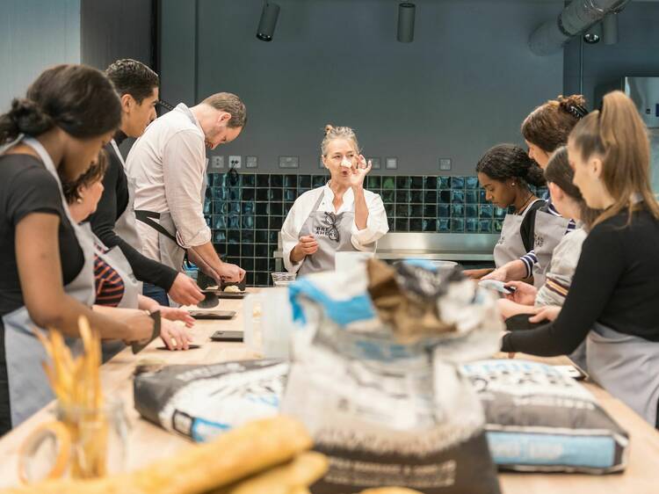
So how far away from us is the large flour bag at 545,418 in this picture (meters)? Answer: It's roughly 2.681 meters from the lens.
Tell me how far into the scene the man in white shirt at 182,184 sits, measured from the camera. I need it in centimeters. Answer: 486.6 centimeters or so.
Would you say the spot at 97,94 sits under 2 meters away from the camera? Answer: no
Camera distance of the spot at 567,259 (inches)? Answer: Its depth is about 142.1 inches.
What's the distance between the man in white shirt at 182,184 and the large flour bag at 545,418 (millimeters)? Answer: Best guess: 2536 millimeters.
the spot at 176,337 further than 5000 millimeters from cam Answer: no
